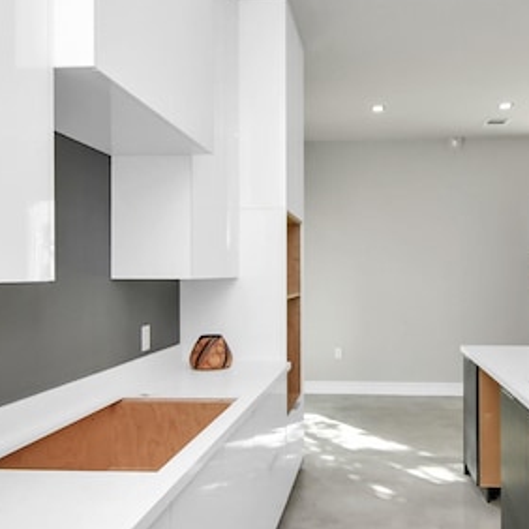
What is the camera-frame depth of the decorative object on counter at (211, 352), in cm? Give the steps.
Edges: (189, 356), (232, 356)
Real size across the view ≈ 21.4 cm
Size in the image = 232 - 189 = 43 px
Focal length ≈ 560 px
Distance = focal length * real size / size in the image = 560 * 21.4 / 43 = 278.7 cm
